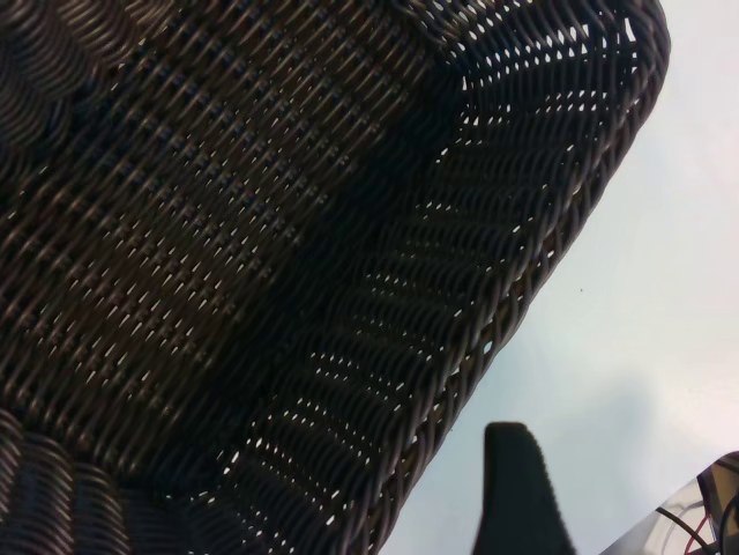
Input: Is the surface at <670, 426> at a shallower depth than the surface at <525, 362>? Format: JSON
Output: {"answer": false}
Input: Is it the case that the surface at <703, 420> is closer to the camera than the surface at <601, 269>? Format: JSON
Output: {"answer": false}
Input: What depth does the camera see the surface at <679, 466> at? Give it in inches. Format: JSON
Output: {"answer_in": 12.1}
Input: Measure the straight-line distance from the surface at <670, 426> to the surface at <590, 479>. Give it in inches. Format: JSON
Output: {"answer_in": 2.1}
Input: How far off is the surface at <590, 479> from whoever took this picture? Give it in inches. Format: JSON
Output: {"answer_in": 11.0}
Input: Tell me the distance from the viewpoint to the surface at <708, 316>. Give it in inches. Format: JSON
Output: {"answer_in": 11.8}
